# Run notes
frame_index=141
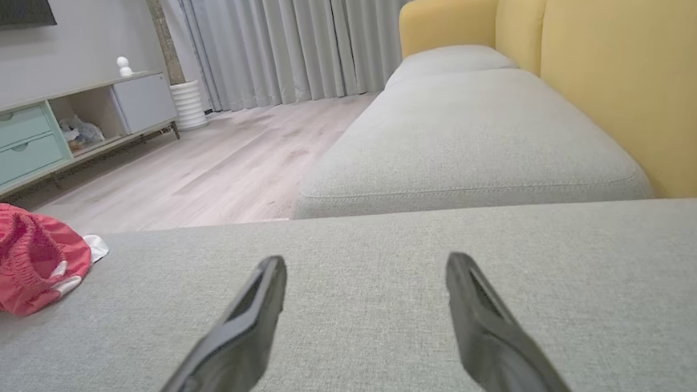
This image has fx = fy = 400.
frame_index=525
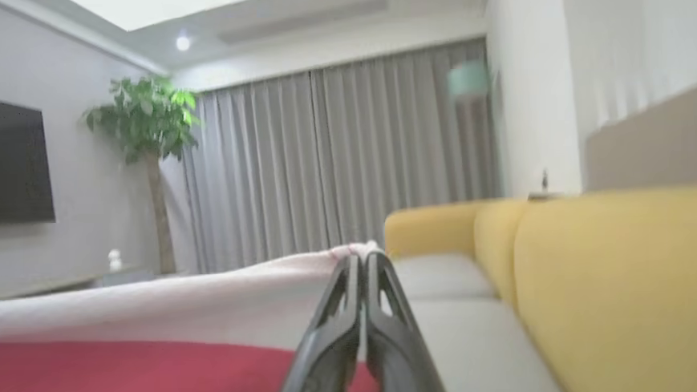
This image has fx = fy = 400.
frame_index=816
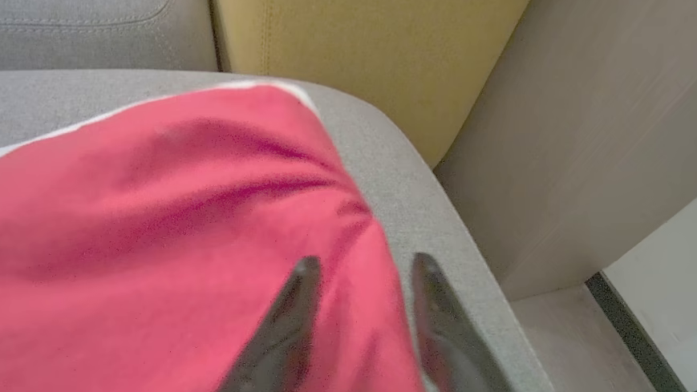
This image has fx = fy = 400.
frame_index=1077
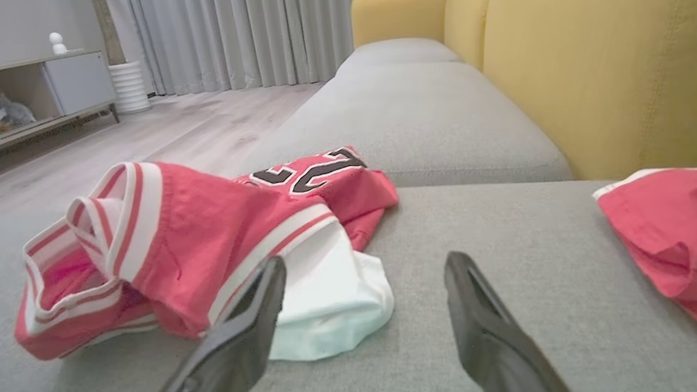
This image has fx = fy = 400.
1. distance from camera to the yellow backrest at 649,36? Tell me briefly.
Somewhere near 501 mm.
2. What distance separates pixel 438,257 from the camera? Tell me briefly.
It's roughly 290 mm from the lens.
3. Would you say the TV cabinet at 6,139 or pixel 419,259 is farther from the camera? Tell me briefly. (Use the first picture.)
The more distant is the TV cabinet at 6,139.
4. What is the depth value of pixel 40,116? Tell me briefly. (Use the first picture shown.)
2063 mm, roughly.
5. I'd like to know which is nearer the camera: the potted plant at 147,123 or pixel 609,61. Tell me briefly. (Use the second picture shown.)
I'd say pixel 609,61.
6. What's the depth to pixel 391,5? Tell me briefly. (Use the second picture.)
About 3344 mm.
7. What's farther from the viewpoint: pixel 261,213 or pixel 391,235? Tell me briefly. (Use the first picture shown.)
That's pixel 261,213.
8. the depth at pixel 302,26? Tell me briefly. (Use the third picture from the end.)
3563 mm.
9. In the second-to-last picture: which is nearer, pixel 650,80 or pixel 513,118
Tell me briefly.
Pixel 650,80, I think.
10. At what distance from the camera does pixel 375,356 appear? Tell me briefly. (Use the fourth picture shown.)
Depth: 212 mm.
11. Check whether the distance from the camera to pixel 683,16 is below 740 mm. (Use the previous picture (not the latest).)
Yes
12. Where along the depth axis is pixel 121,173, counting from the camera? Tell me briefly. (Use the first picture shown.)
Estimated at 2405 mm.
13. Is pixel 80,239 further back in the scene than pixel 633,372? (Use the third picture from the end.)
Yes
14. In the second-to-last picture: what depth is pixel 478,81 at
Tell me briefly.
The depth is 468 mm.
